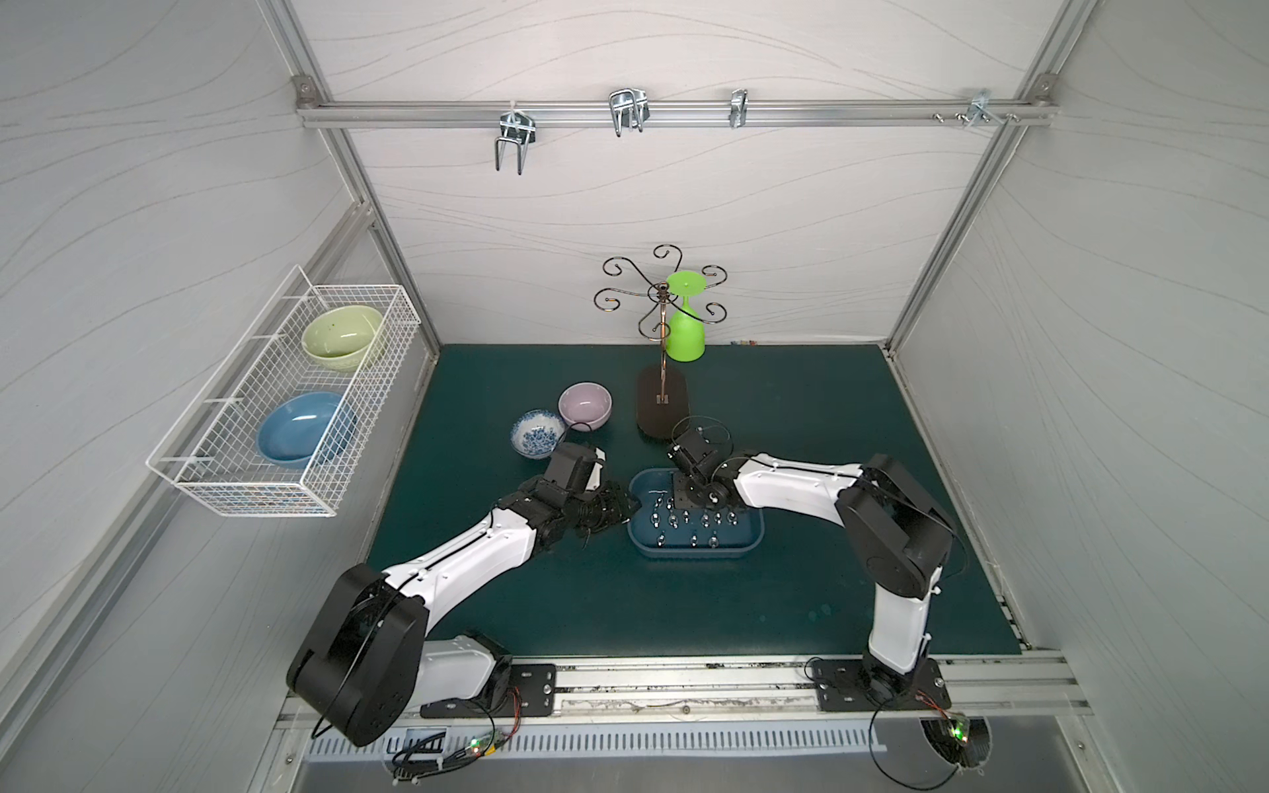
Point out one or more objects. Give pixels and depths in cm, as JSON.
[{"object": "aluminium base rail", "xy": [936, 688], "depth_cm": 75.1}, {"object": "copper cup tree stand", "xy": [664, 389], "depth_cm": 107.8}, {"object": "blue floral ceramic bowl", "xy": [538, 433], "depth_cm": 105.1}, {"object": "green plastic goblet", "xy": [685, 331], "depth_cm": 94.7}, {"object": "blue plastic storage box", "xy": [660, 527], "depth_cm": 91.2}, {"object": "pink ceramic bowl", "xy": [583, 406], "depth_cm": 107.0}]
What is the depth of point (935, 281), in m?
1.09
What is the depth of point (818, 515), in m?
0.59
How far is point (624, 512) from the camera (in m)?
0.76
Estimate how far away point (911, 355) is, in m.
1.23
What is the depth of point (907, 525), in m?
0.52
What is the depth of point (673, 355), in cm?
99.4
